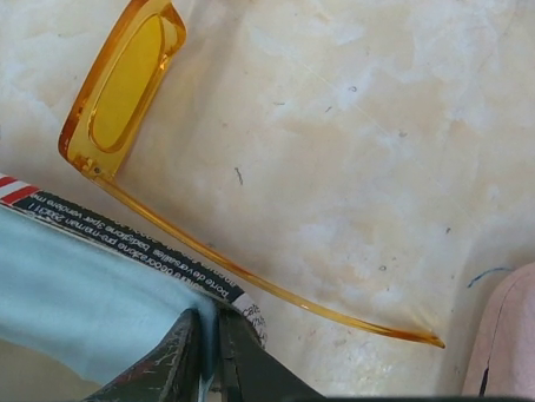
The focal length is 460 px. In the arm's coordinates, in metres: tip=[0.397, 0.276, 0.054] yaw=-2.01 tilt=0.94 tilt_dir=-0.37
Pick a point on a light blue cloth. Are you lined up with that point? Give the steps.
Light blue cloth: pixel (24, 282)
Spot straight below the gripper: (212, 318)
Gap right in the image ≈ -0.064 m
Gap up in the image ≈ 0.011 m
Image right, in the arm's axes = (cos(yaw), sin(yaw)) = (cos(-2.01), sin(-2.01)) = (-0.425, -0.905)
Image up, in the arm's axes = (-sin(yaw), cos(yaw)) = (0.905, -0.425)
Move = gap right · image right + gap up · image up = -0.064 · (-0.425, -0.905) + 0.011 · (0.905, -0.425) = (0.037, 0.053) m
Goal = tip + move = (0.397, 0.276) + (0.037, 0.053) = (0.434, 0.329) m
Distance to move = √(0.037² + 0.053²) = 0.065 m
Lined up (within 0.02 m)? 0.065 ≥ 0.02, so no
